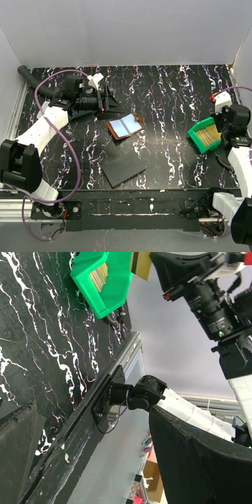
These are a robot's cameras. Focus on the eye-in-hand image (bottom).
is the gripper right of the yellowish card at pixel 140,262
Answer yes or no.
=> No.
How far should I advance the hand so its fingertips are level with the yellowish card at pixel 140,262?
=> 373 mm.
